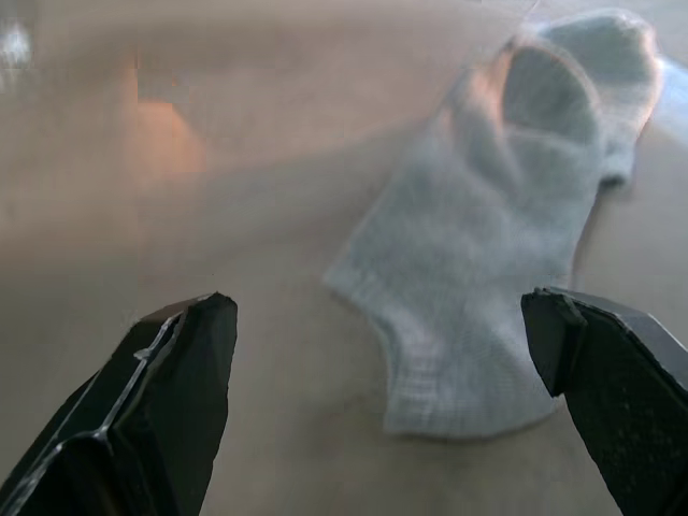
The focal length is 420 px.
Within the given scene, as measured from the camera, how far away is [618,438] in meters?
0.07

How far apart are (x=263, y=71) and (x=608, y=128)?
0.19 meters

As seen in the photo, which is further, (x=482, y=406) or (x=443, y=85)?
(x=443, y=85)

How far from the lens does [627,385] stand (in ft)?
0.23

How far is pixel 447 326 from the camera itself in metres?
0.14

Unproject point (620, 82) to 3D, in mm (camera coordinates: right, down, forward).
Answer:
(148, -93, 222)

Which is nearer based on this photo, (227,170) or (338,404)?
(338,404)

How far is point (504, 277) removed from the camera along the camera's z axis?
15.1 cm

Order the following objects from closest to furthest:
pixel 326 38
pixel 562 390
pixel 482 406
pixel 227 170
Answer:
pixel 562 390, pixel 482 406, pixel 227 170, pixel 326 38

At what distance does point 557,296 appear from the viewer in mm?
89

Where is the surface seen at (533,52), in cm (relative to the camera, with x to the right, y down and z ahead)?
(10.0, -10.7, 21.8)

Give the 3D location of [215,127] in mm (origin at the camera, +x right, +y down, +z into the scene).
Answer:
(-66, -67, 219)

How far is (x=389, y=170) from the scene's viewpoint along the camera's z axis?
0.19 meters

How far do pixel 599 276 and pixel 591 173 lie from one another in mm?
54

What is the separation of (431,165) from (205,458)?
15.3 cm

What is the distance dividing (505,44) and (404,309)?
0.642 ft

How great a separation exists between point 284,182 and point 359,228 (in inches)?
1.76

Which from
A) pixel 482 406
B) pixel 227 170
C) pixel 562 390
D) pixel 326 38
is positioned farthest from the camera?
pixel 326 38

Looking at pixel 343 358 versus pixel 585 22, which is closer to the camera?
pixel 343 358

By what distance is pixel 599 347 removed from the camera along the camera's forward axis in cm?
7.6

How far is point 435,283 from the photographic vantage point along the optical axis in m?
0.15

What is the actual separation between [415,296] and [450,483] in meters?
0.06

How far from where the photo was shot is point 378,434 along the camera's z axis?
0.12 meters
